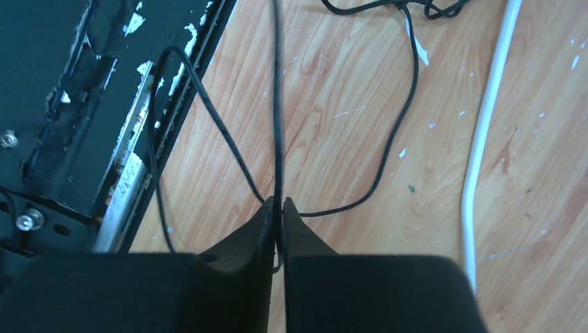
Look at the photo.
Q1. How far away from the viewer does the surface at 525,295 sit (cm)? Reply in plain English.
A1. The distance from the camera to the surface at 525,295 is 22 centimeters.

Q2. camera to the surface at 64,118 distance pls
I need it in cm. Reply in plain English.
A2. The estimated depth of the surface at 64,118 from the camera is 18 centimeters.

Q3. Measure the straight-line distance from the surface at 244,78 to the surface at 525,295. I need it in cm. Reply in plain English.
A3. Going straight from the surface at 244,78 to the surface at 525,295 covers 25 centimeters.

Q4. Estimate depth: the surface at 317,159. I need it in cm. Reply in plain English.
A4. In this image, the depth of the surface at 317,159 is roughly 20 centimeters.

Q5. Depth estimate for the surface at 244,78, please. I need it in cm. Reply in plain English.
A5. Relative to the camera, the surface at 244,78 sits at a depth of 19 centimeters.

